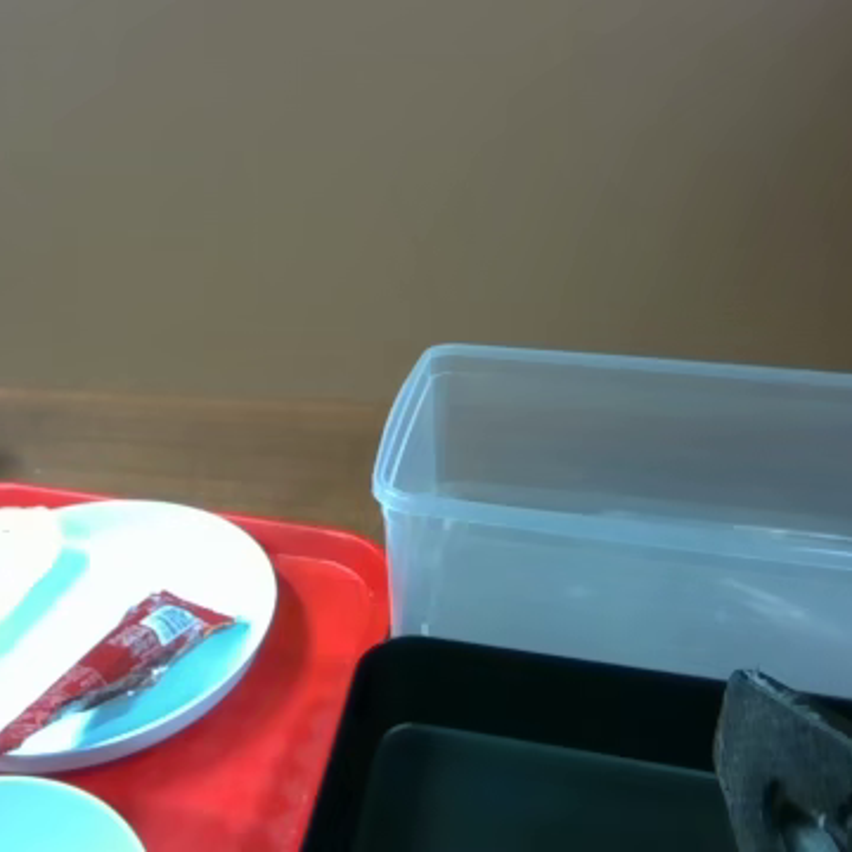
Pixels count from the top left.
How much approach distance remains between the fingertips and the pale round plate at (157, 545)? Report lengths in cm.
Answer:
about 29.4 cm
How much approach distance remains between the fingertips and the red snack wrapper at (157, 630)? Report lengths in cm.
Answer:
about 20.7 cm
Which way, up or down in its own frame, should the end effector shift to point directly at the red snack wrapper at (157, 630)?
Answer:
down
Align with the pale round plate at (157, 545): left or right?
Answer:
left
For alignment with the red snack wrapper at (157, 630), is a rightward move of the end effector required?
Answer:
no
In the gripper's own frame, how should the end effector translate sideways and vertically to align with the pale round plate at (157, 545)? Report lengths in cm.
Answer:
11.0 cm to the left; 17.2 cm down
